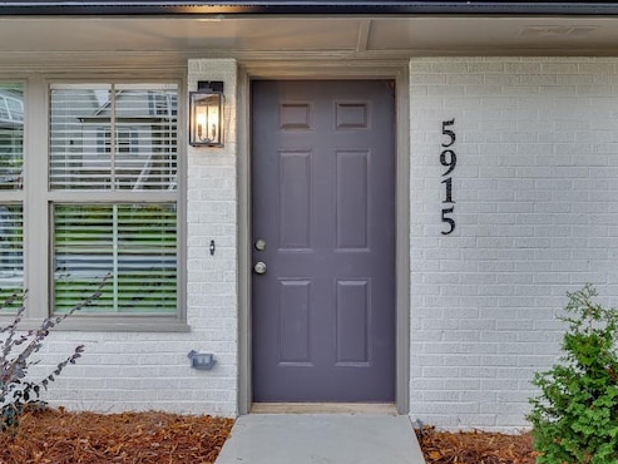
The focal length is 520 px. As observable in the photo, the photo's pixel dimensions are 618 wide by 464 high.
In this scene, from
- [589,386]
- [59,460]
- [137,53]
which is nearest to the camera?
[589,386]

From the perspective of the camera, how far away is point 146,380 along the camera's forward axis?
321 cm

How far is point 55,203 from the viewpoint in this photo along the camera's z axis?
3.26 m

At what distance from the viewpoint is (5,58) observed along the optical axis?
3.19 meters

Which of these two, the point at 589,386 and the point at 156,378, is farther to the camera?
the point at 156,378

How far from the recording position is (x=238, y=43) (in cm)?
295

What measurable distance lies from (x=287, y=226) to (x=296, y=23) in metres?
1.22

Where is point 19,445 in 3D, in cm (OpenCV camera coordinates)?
(-147, 109, 274)

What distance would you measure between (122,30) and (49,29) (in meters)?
0.37

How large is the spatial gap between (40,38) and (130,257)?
4.37 ft

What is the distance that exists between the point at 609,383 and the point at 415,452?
1.01 m

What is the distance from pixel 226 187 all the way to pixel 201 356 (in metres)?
1.02

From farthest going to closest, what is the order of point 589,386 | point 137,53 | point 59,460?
point 137,53, point 59,460, point 589,386

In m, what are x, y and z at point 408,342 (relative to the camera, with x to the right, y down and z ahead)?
(0.59, 0.66, 3.11)

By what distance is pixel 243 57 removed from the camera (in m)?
3.10

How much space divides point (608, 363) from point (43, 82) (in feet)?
11.1

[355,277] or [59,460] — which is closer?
[59,460]

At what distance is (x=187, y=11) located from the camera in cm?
228

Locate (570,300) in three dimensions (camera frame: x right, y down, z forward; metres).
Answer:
(1.53, 0.40, 3.01)

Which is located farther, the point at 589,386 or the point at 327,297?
the point at 327,297

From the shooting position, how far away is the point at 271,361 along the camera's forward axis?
331cm

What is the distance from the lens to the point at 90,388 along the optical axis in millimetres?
3231

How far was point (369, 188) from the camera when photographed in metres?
3.23
